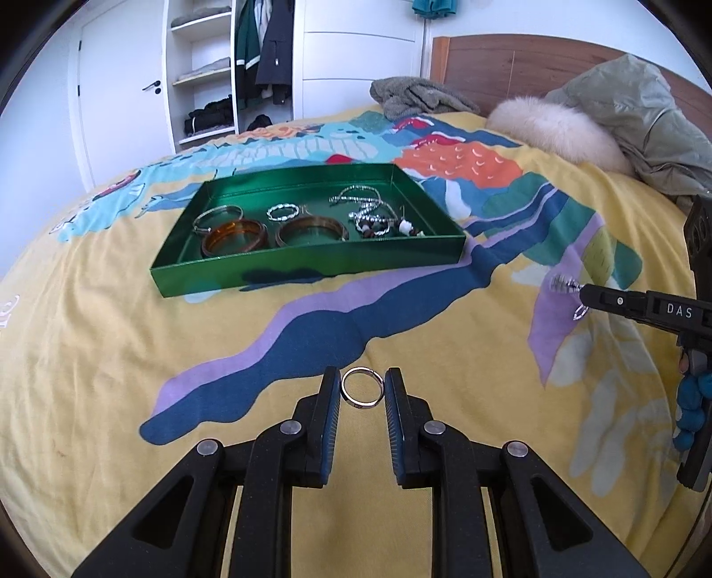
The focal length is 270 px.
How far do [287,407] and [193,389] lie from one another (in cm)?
7.1

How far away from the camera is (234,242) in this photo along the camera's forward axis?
0.26 meters

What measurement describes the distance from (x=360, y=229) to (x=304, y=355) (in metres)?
0.17

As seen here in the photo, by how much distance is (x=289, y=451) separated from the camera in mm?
70

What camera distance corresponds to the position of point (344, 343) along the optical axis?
18.8cm

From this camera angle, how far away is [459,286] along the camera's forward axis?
0.24 m

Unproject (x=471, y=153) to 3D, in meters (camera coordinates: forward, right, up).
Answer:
(0.425, 0.202, 0.279)

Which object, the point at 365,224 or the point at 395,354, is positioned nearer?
the point at 395,354

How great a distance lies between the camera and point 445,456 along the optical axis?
0.210ft

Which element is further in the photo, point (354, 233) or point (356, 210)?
point (356, 210)

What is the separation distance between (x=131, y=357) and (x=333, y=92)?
1539 mm

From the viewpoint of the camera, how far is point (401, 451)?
0.07 m

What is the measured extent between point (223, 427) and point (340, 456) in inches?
2.93

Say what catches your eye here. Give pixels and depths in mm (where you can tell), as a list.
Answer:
- green tray (307,262): 226 mm
- bedspread (134,356): 166 mm
- silver ring (362,387)

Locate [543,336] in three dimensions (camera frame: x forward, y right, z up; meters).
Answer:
(0.195, 0.154, -0.029)

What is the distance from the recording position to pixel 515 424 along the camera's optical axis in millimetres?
144

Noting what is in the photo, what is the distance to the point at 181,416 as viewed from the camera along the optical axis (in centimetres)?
14.2

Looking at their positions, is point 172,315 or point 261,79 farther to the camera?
point 261,79
